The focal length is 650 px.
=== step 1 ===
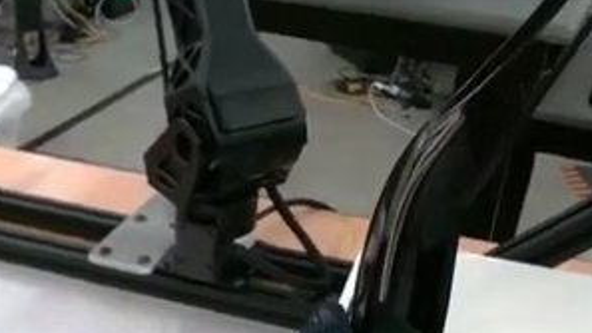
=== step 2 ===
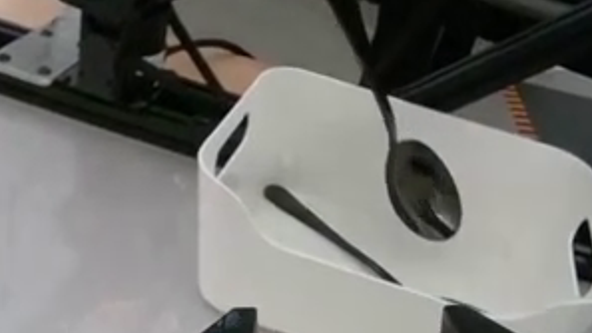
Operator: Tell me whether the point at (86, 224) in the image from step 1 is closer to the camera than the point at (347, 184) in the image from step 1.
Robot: yes
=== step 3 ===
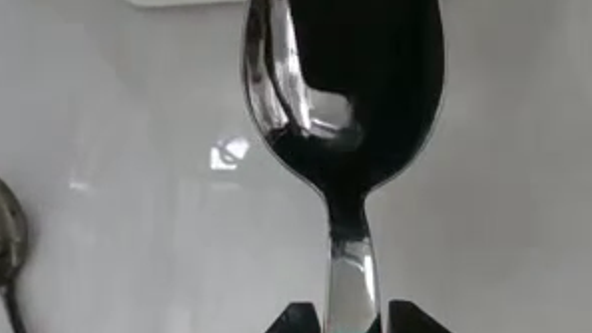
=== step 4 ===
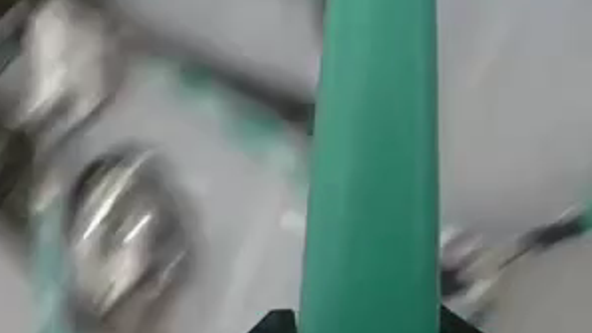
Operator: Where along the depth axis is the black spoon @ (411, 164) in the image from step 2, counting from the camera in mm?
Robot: ~382 mm
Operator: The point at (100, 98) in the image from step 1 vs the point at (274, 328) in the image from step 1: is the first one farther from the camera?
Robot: yes
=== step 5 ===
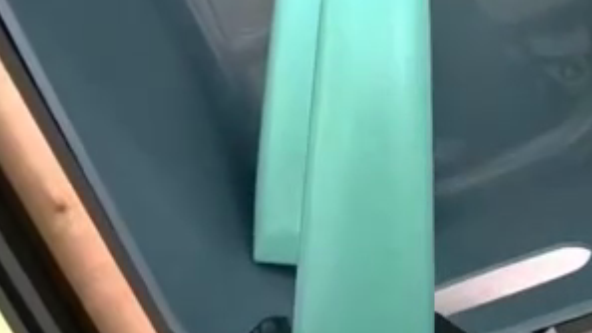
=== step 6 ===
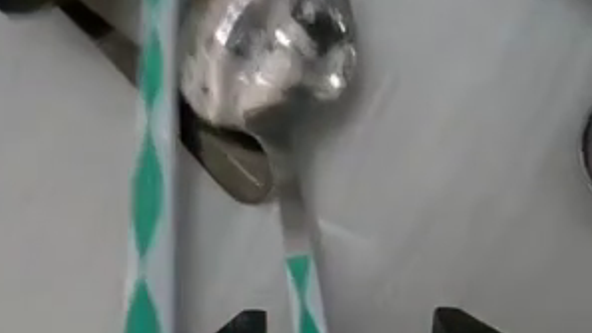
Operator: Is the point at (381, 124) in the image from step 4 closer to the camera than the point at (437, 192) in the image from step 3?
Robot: yes
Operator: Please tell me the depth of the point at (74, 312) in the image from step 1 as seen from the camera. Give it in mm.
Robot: ~440 mm
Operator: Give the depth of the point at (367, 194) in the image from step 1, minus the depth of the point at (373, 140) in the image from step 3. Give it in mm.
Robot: 2316 mm
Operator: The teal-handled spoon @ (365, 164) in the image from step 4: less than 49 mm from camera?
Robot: no
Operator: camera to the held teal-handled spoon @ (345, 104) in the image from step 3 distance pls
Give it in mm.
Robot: ~115 mm
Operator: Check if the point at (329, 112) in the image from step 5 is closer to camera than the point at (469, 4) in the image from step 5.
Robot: yes
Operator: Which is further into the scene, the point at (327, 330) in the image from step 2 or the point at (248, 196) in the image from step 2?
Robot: the point at (248, 196) in the image from step 2
